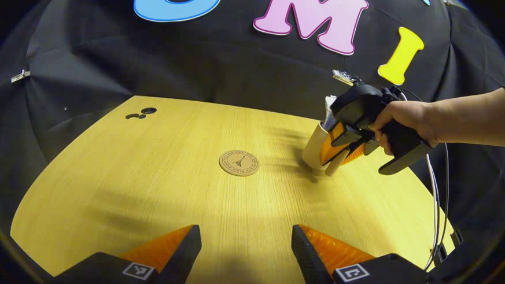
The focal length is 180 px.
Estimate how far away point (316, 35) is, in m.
0.459
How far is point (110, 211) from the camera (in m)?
0.233
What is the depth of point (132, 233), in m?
0.214
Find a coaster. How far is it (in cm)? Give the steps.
Position in the image: (238, 162)
Edge pixels: (219, 162), (258, 162)
Size in pixels = 258 − 219 = 39 px
Real size ≈ 9.0 cm
Depth = focal length × real size / size in pixels = 180 × 9.0 / 39 = 41.5 cm
